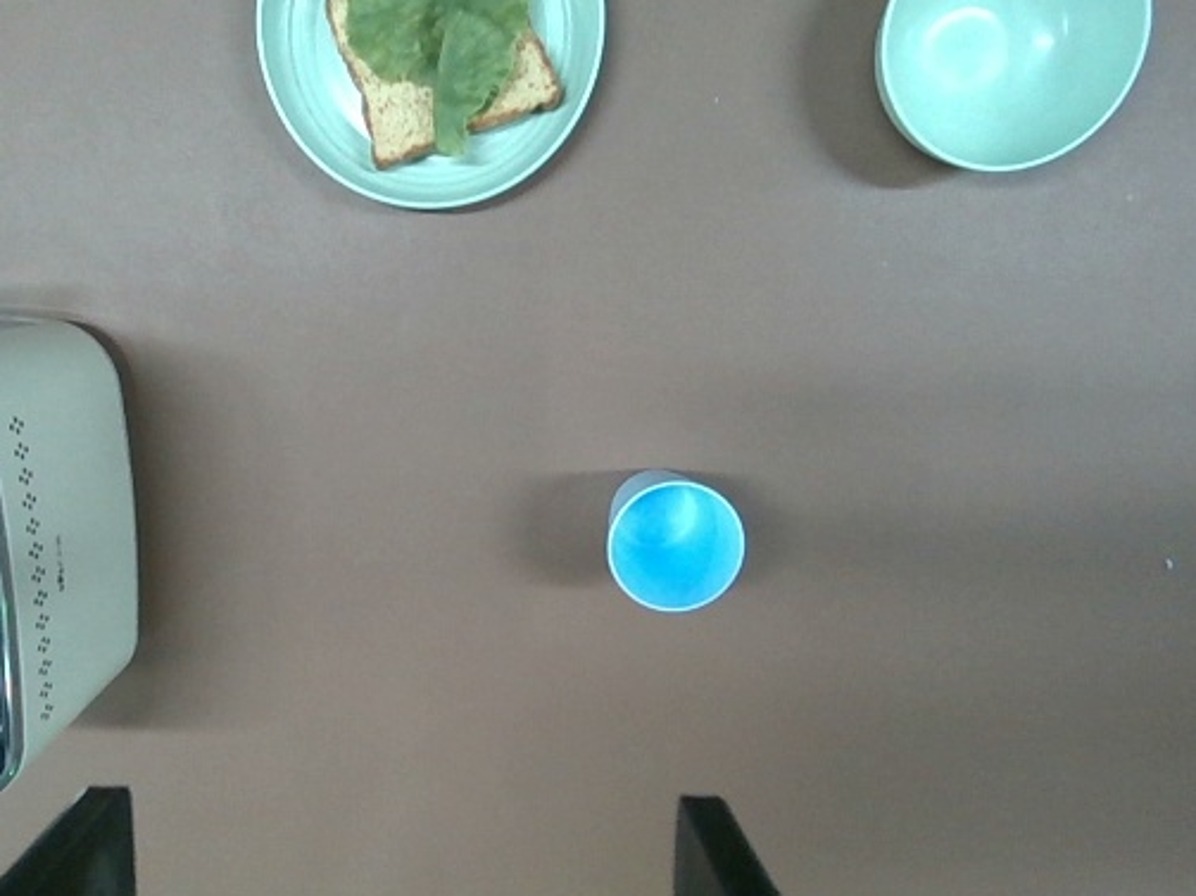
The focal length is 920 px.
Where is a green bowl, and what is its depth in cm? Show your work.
Pixel: (1014, 34)
Endpoints: (878, 43), (1147, 43)
Size in the image = 1147 - 878 = 269 px
Physical size ≈ 13.8 cm
Distance = focal length × physical size / size in the image = 920 × 13.8 / 269 = 47.2 cm
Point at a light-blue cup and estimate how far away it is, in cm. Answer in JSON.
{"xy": [676, 545], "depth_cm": 58.6}
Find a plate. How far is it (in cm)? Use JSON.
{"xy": [310, 89], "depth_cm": 54.4}
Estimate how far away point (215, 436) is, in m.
0.61
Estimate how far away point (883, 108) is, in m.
0.54
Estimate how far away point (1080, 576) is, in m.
0.60
